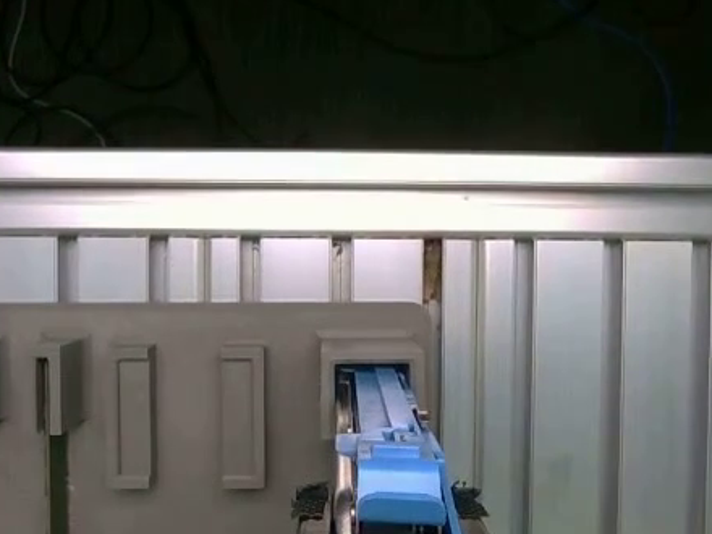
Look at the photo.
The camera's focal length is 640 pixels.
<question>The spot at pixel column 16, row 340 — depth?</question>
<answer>Approx. 261 millimetres.</answer>
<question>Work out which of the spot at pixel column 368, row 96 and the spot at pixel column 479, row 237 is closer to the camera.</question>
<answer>The spot at pixel column 479, row 237.</answer>
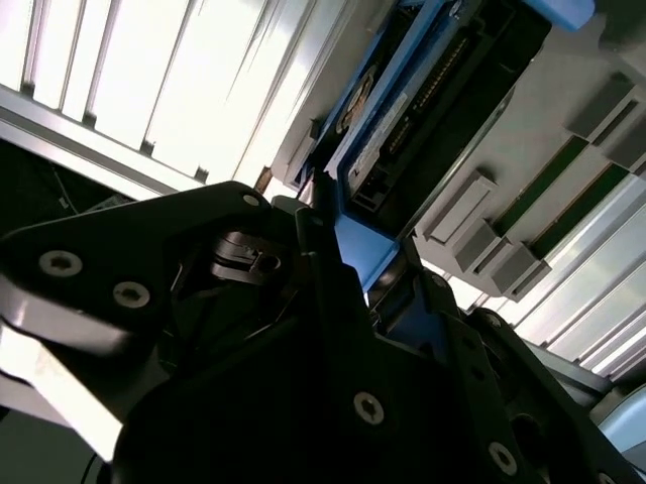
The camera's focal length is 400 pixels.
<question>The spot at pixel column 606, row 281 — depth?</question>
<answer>Approx. 313 millimetres.</answer>
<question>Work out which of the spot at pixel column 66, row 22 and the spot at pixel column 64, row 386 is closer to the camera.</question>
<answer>The spot at pixel column 64, row 386.</answer>
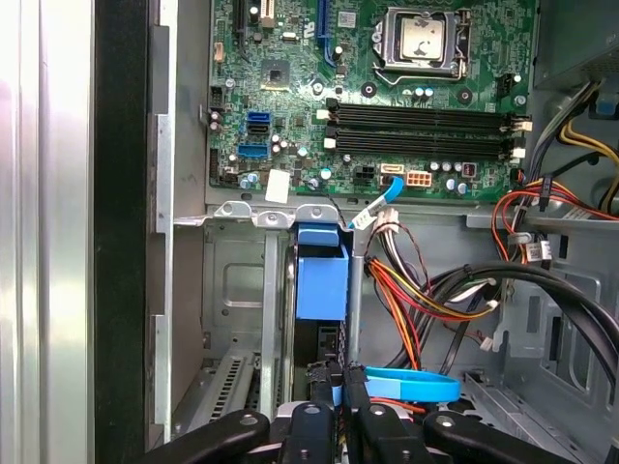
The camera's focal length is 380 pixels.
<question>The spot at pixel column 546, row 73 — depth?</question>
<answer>Approx. 294 millimetres.</answer>
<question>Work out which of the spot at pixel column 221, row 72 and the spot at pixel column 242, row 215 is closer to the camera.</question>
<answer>The spot at pixel column 242, row 215.</answer>
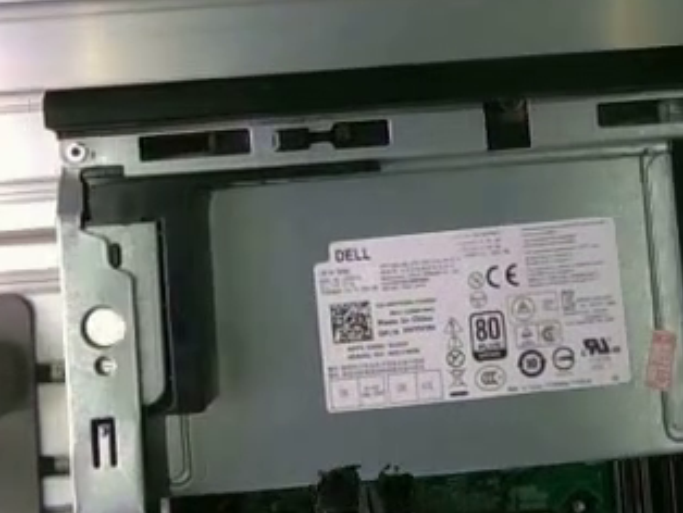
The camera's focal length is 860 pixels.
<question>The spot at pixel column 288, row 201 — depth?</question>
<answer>Approx. 215 millimetres.</answer>
